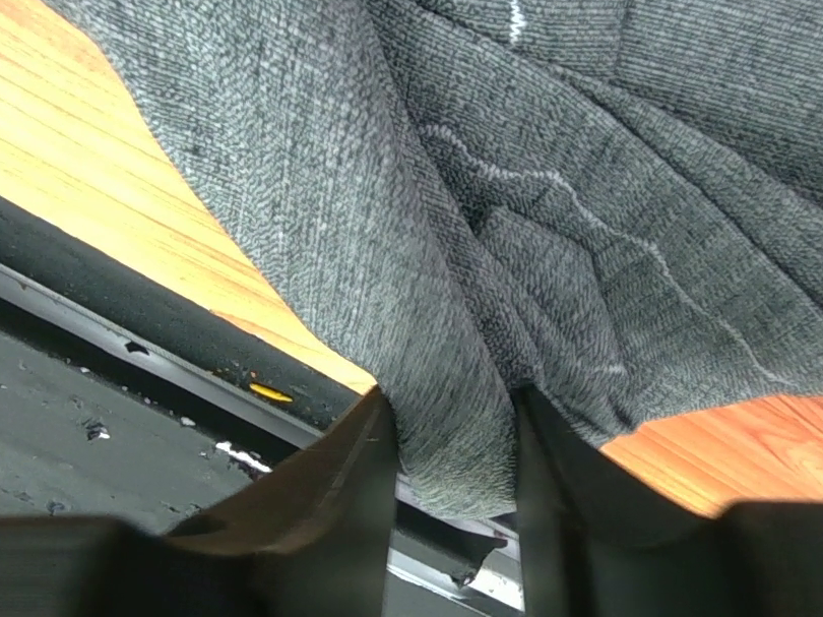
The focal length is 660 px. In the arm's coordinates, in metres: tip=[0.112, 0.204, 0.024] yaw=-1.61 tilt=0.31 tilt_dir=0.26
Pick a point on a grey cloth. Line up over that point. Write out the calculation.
Grey cloth: at (658, 185)
Where the gripper would land: (451, 397)
Offset right in the image ~ 0.037 m
Offset up in the image ~ 0.052 m
Image right, in the arm's axes = (cos(yaw), sin(yaw)) = (cos(-1.61), sin(-1.61)) = (-0.039, -0.999)
Image up, in the arm's axes = (-sin(yaw), cos(yaw)) = (0.999, -0.039)
Move = offset right * image right + offset up * image up = 0.037 * (-0.039, -0.999) + 0.052 * (0.999, -0.039) = (0.051, -0.039) m
Target = tip + move = (0.112, 0.204) + (0.051, -0.039) = (0.163, 0.165) m
Distance to move = sqrt(0.051**2 + (-0.039)**2) = 0.064 m
Lined up before moving (within 0.02 m)? 0.064 >= 0.02, so no
